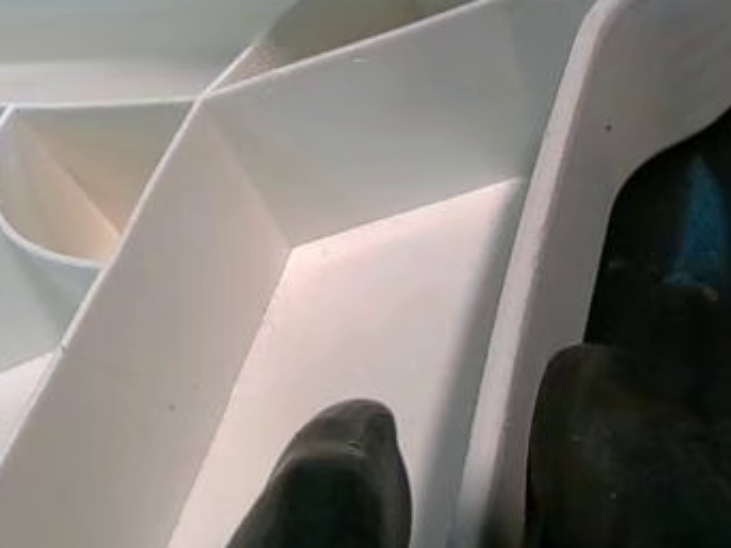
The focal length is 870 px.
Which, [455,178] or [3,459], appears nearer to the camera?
[3,459]

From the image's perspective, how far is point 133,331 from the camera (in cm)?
13.7

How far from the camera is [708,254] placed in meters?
0.132

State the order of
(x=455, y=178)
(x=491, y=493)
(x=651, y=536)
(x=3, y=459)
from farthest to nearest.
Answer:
(x=455, y=178) > (x=3, y=459) > (x=491, y=493) > (x=651, y=536)

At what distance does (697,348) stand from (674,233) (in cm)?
2.3

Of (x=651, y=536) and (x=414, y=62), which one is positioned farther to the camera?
(x=414, y=62)

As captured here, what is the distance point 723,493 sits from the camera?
67 mm

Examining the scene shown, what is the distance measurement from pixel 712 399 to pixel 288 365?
0.207 feet

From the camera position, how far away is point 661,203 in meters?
0.141

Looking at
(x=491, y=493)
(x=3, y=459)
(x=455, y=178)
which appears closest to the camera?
(x=491, y=493)

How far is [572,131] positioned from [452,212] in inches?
1.21

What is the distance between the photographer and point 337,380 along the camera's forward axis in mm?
130

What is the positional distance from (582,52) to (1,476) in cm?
9.2

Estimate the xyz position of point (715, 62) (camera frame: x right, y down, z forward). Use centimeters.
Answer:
(5.4, -3.2, 13.3)

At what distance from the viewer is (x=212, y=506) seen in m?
0.131

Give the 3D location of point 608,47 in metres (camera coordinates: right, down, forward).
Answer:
(0.032, -0.030, 0.114)

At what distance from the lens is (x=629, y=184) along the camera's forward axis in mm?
145

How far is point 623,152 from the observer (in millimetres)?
128

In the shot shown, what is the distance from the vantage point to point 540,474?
0.265 feet

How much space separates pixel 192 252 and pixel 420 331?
38 millimetres

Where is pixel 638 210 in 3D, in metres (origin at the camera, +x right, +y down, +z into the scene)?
(0.045, -0.010, 0.142)

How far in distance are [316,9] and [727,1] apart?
74 millimetres

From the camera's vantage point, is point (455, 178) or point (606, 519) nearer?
point (606, 519)
